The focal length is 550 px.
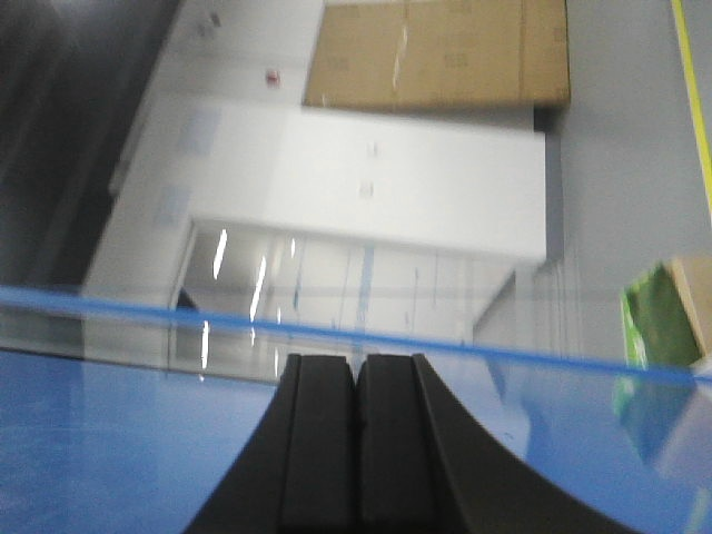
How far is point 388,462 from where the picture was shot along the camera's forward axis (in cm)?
8.9

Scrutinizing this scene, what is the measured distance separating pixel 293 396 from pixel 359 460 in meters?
0.02

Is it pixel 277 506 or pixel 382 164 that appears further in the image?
pixel 382 164

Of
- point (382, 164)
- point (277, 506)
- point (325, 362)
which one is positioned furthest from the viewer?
point (382, 164)

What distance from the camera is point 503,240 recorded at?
2.82m

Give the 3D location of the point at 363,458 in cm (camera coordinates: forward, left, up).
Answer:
(9.0, -0.1, -3.5)

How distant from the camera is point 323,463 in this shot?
88mm

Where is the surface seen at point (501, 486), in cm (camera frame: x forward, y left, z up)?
(7.8, -2.1, -3.4)

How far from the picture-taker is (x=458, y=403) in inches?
4.07

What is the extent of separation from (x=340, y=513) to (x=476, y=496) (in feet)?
0.06

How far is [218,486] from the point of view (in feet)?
0.27

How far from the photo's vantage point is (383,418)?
0.10 m

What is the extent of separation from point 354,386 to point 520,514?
0.04 m

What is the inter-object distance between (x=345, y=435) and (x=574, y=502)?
0.122ft

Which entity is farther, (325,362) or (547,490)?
(325,362)

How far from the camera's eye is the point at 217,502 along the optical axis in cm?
7.7

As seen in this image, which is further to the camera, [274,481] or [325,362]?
[325,362]

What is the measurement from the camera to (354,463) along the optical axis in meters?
0.09

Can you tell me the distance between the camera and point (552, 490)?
0.258ft

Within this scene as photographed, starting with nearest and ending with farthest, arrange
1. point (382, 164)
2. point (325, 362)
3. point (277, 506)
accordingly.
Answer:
point (277, 506) → point (325, 362) → point (382, 164)

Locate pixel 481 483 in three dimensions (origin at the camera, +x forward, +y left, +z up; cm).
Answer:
(7.8, -1.8, -3.3)
